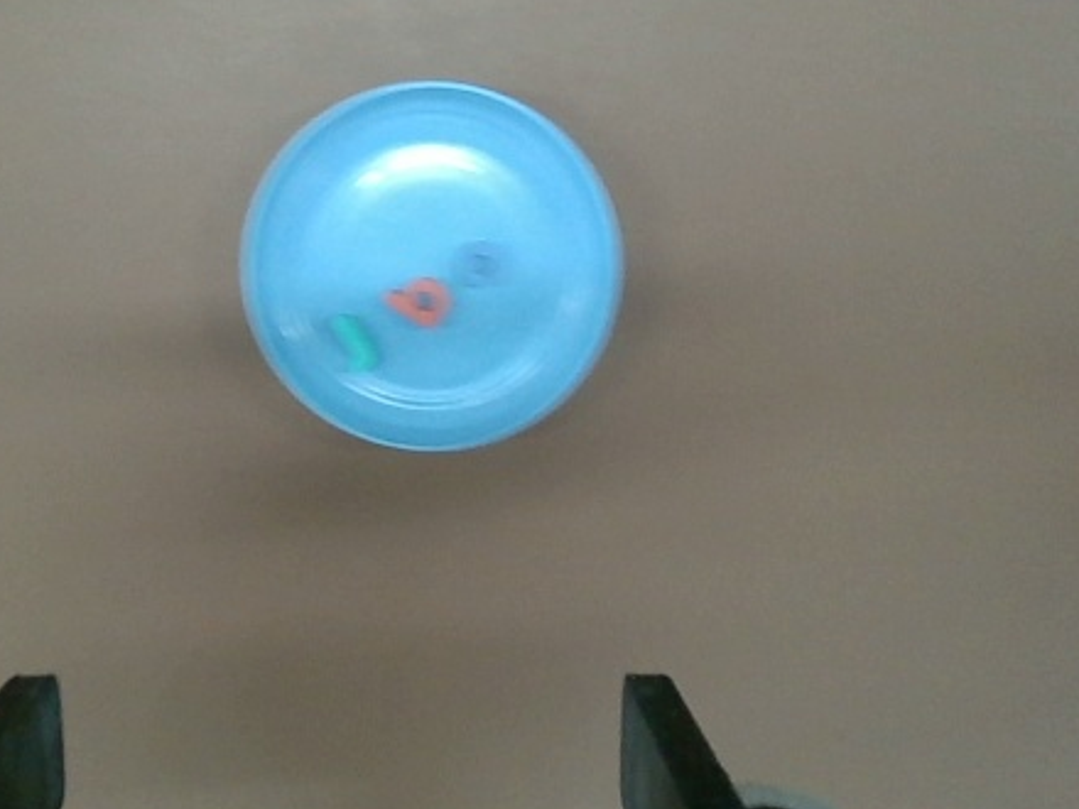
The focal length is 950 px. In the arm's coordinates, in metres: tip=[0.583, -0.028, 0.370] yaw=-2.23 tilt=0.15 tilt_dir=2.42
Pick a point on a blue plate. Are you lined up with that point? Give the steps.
Blue plate: pixel (432, 251)
Spot straight below the gripper: (391, 294)
Error right in the image ≈ 0.022 m
Error up in the image ≈ 0.024 m
Image right, in the arm's axes = (cos(yaw), sin(yaw)) = (cos(-2.23), sin(-2.23)) = (-0.612, -0.790)
Image up, in the arm's axes = (-sin(yaw), cos(yaw)) = (0.790, -0.612)
Move = error right * image right + error up * image up = 0.022 * (-0.612, -0.790) + 0.024 * (0.790, -0.612) = (0.005, -0.032) m
Goal = tip + move = (0.583, -0.028) + (0.005, -0.032) = (0.588, -0.060) m
Distance to move = sqrt(0.005^2 + (-0.032)^2) = 0.032 m
Lined up (within 0.02 m)? 0.032 >= 0.02, so no
